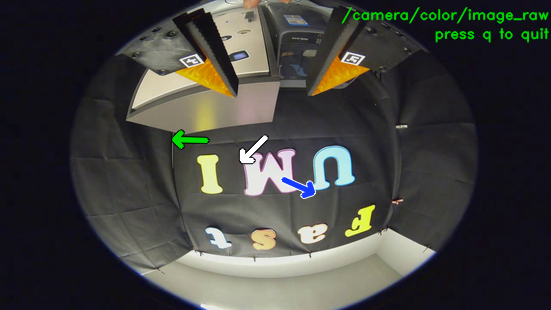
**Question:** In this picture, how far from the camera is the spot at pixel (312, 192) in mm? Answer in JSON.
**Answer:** {"answer_mm": 887}

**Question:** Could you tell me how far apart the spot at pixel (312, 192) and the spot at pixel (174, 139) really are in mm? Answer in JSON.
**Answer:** {"answer_mm": 1087}

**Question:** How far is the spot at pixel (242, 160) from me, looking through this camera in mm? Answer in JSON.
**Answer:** {"answer_mm": 882}

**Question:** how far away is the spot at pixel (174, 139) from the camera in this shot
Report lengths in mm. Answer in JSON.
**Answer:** {"answer_mm": 878}

